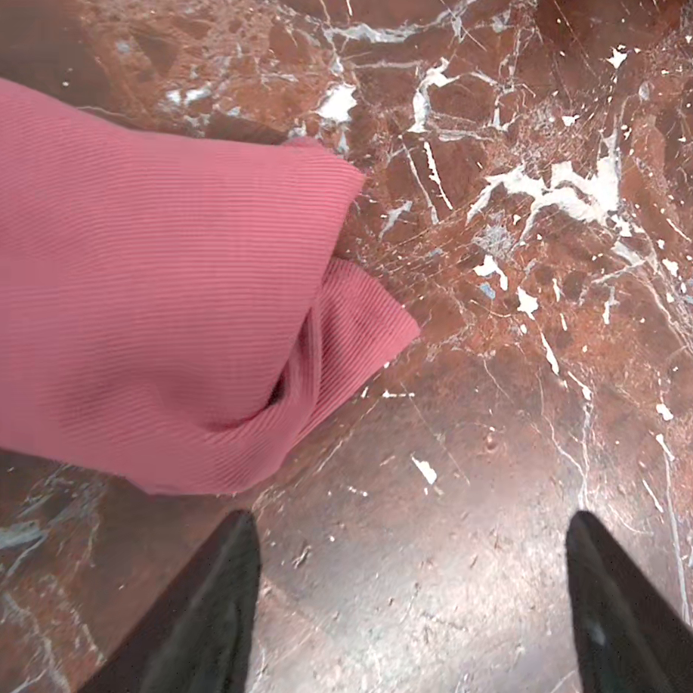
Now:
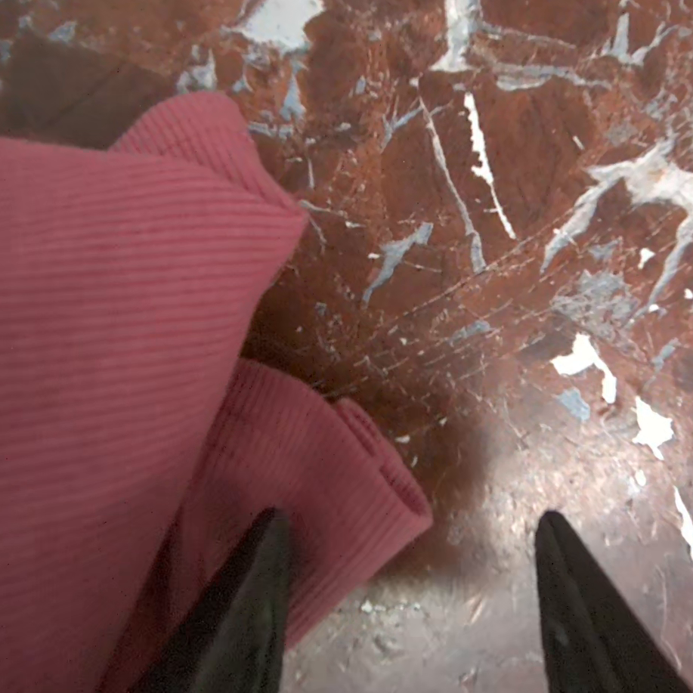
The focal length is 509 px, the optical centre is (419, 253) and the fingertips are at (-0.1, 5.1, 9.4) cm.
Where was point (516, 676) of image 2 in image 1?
[467, 434]
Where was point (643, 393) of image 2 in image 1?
[521, 285]
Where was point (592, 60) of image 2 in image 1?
[483, 128]
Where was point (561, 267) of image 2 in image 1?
[475, 223]
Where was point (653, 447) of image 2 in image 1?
[528, 312]
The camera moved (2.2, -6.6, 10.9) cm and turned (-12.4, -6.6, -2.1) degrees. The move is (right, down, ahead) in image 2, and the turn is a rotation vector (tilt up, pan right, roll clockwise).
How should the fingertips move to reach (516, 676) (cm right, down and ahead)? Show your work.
Match in image 1: (467, 434)
Lens distortion: small
With the camera's turn undone = (467, 434) rotated by (12.4, 6.6, 2.1) degrees = (519, 322)
Disparity in y = 322 - 676 = -354 px
Pixels from centre = 322 - 253 = 69 px
Depth = (focal length × move down - pixels from centre × move ahead) / disparity = (509 × (-6.6) - 69 × 10.9) / (-354) = (-3359.4 - 752.1) / (-354) = -4111.5 / (-354) = 11.6 cm
Right of the camera ≈ 2.2 cm
Down from the camera ≈ 9.0 cm
Offset = (right, down, depth) - fingertips = (2.2, 9.0, 11.6) - (-0.1, 5.1, 9.4) = (2.3, 3.9, 2.2) cm
Between the fingers? no
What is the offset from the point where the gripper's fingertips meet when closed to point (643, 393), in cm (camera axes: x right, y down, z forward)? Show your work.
Match in image 1: (521, 285)
Lens distortion: small
With the camera's turn undone = (521, 285) rotated by (12.4, 6.6, 2.1) degrees = (586, 178)
Disparity in y = 178 - 393 = -215 px
Pixels from centre = 178 - 253 = -75 px
Depth = (focal length × move down - pixels from centre × move ahead) / disparity = (509 × (-6.6) - (-75) × 10.9) / (-215) = (-3359.4 - (-817.5)) / (-215) = -2541.9 / (-215) = 11.8 cm
Right of the camera ≈ 5.2 cm
Down from the camera ≈ 3.0 cm
Offset = (right, down, depth) - fingertips = (5.2, 3.0, 11.8) - (-0.1, 5.1, 9.4) = (5.3, -2.1, 2.4) cm
Between the fingers? no
